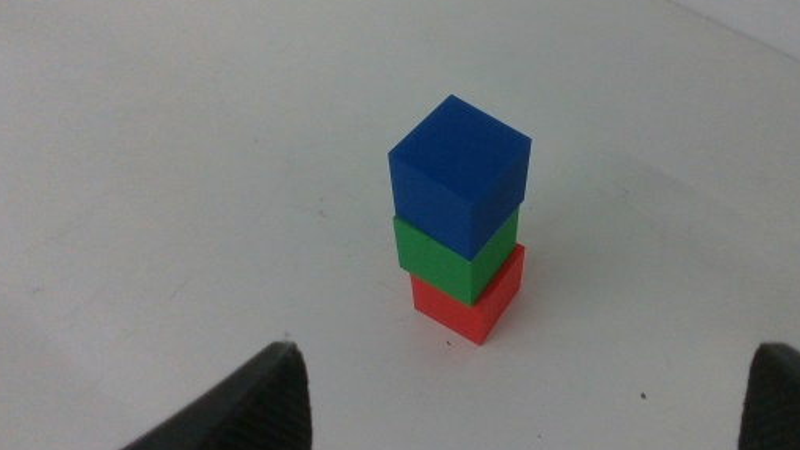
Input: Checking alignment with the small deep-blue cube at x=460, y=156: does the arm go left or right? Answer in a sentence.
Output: In the photo, the small deep-blue cube at x=460, y=156 is found to the left of the gripper.
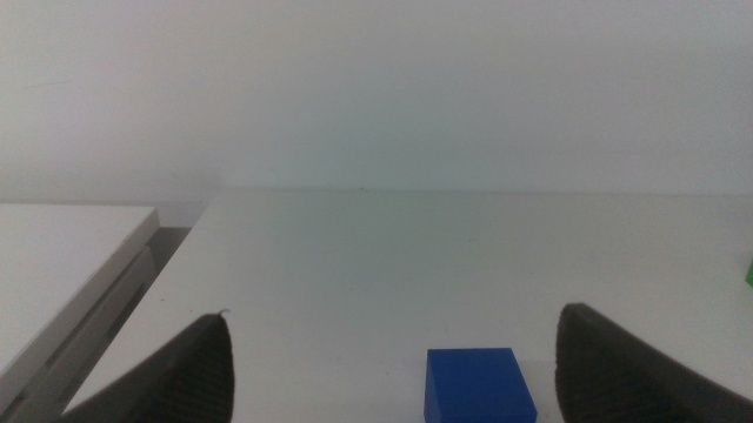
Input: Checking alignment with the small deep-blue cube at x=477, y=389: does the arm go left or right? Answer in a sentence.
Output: In the photo, the small deep-blue cube at x=477, y=389 is found to the right of the gripper.
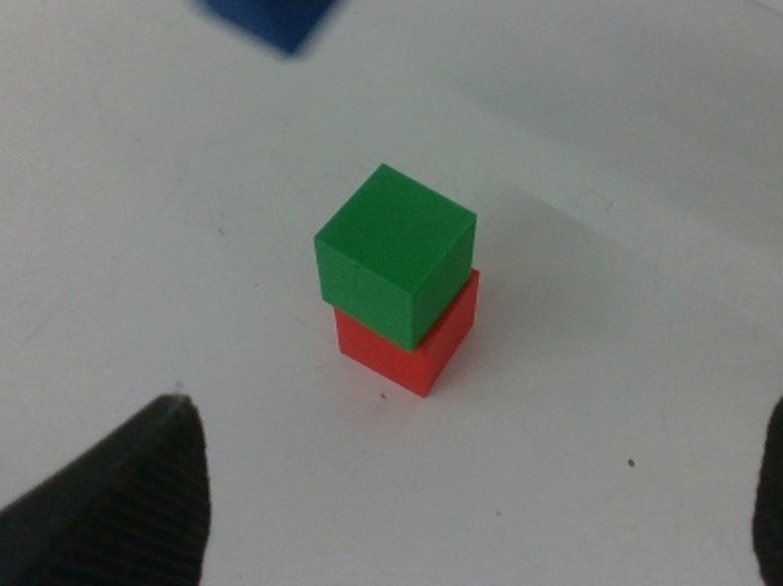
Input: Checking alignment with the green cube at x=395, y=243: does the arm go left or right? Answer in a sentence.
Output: In the photo, the green cube at x=395, y=243 is found to the left of the gripper.
